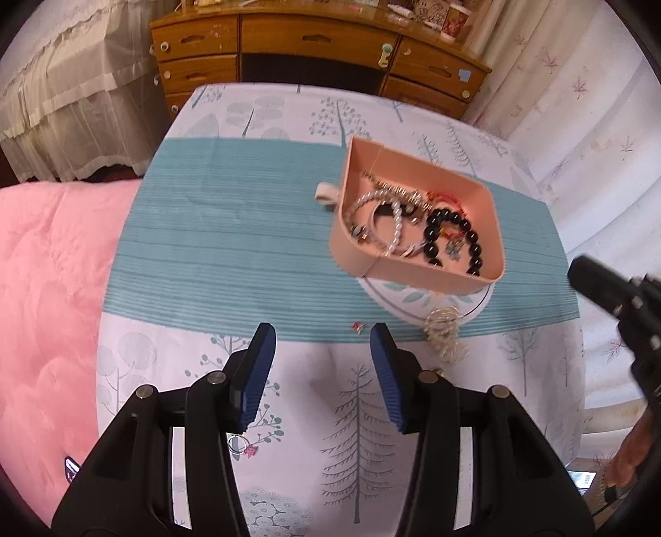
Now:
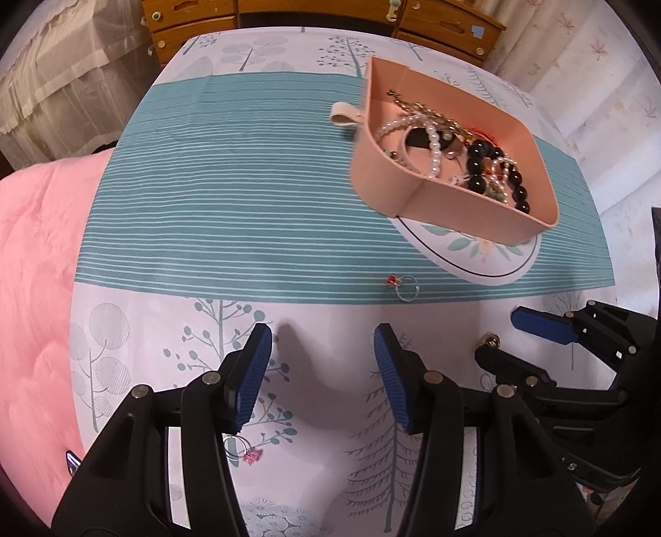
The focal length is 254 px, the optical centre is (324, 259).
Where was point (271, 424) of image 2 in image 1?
[265, 427]
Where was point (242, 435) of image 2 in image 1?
[244, 434]
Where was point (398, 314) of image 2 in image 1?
[360, 351]
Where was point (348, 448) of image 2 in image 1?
[322, 447]
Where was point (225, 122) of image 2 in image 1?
[231, 189]
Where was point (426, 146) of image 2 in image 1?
[392, 217]
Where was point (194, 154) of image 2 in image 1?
[206, 217]
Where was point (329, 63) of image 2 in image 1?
[319, 131]
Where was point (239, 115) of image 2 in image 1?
[242, 184]
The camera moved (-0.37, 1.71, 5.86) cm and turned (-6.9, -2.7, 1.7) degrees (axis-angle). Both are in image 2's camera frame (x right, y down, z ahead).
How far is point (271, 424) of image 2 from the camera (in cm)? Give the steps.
Match in image 1: (265, 427)
Lens distortion: too large to triangulate
Estimated depth ≈ 12.3 cm
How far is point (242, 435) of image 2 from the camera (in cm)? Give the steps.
Match in image 1: (244, 434)
Lens distortion: too large to triangulate
Estimated depth ≈ 11.8 cm
